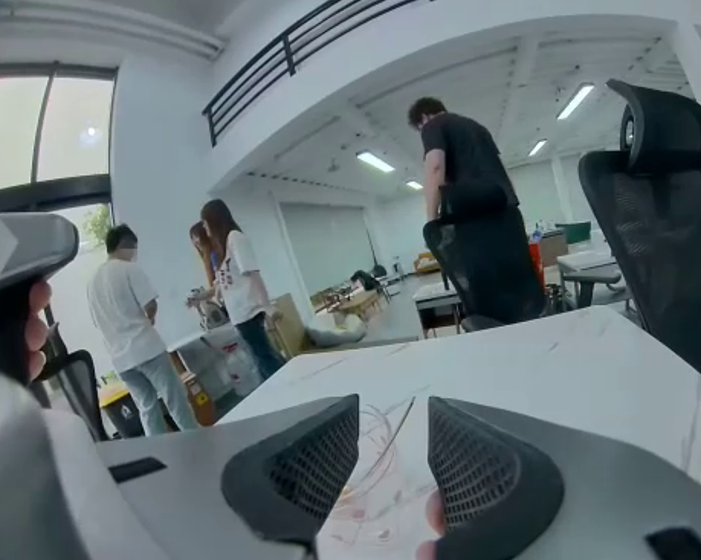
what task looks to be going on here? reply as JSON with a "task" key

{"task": "using the gripper to pick up a thin strand or stick from the white table"}

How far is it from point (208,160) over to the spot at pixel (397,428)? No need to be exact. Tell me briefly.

About 3.36 meters, straight-line.

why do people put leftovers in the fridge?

The cold slows the growth of bacteria, so the food stays safe to eat for longer.

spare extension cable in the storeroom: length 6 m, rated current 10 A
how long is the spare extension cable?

The spare extension cable is 6 m long.

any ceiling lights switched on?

Yes, several ceiling lights are on.

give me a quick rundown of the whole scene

A two-jaw gripper is open over a white table with some thin, wiry strands on it. Behind it is a bright, white-walled room with black mesh chairs, and several people are standing around. There's a black railing up above and big windows on the left.

